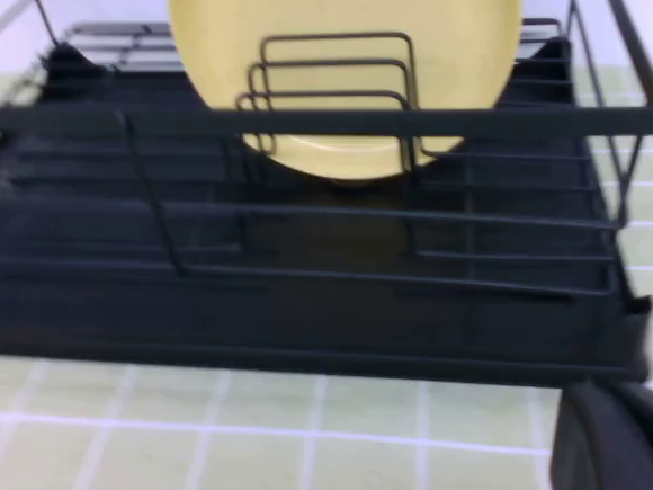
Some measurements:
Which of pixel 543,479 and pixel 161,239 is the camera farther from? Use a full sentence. Comparing how far pixel 543,479 and pixel 161,239 are from the camera, the farther is pixel 161,239.
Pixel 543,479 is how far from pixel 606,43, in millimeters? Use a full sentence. Measured in 3D, the distance from pixel 606,43 to pixel 543,479 is 377 millimeters.
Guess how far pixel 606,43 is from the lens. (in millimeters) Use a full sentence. From where the picture was taken, pixel 606,43 is about 532 millimeters away.
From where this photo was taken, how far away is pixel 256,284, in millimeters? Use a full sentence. Looking through the camera, pixel 256,284 is about 371 millimeters away.
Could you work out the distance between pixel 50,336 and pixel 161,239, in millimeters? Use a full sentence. Taking depth into account, pixel 50,336 and pixel 161,239 are 81 millimeters apart.
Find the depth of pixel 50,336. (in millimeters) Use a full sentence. In camera coordinates, pixel 50,336 has a depth of 361 millimeters.
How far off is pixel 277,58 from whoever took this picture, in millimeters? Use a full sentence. The distance from the camera to pixel 277,58 comes out to 391 millimeters.
